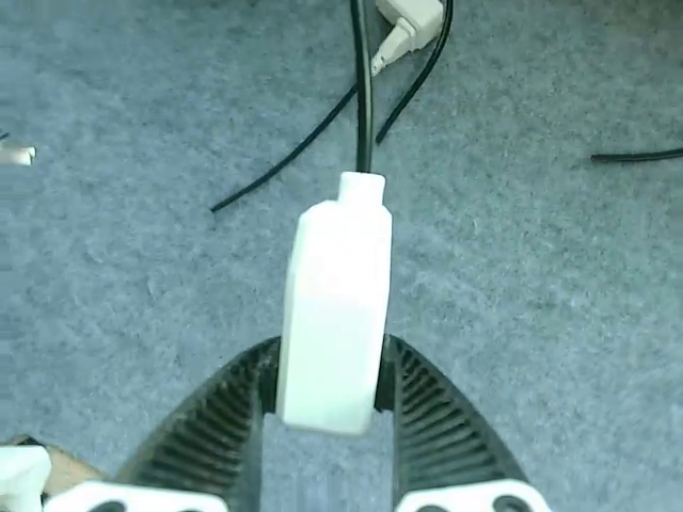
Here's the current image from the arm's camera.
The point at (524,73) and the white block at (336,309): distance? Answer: 254 millimetres.
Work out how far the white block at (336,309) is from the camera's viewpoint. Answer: 113 millimetres.
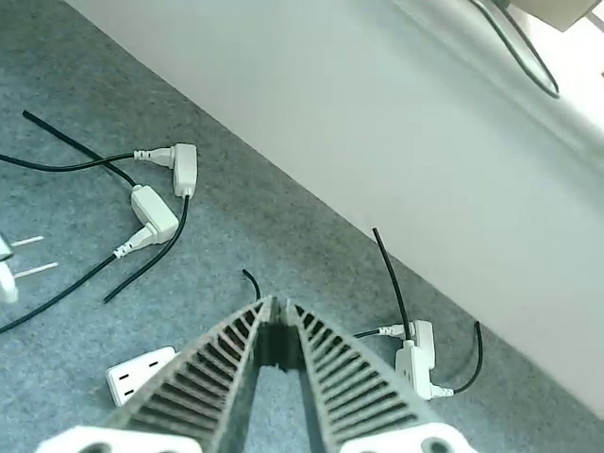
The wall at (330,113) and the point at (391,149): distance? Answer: 71 millimetres.
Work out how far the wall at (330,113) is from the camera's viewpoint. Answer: 428 millimetres.
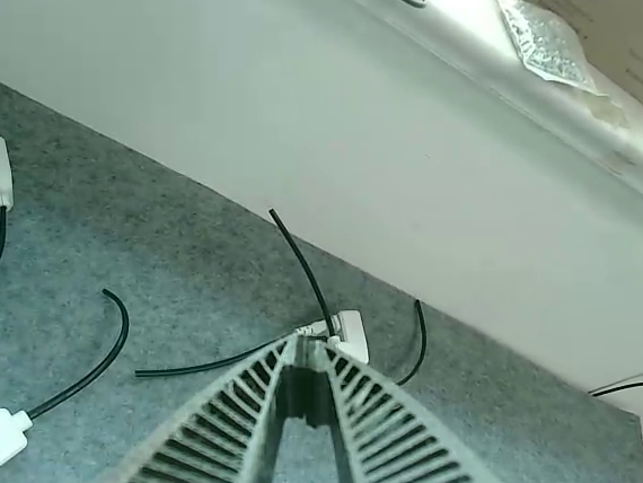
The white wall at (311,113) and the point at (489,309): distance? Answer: 276 millimetres.
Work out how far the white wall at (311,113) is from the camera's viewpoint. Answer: 397 millimetres.
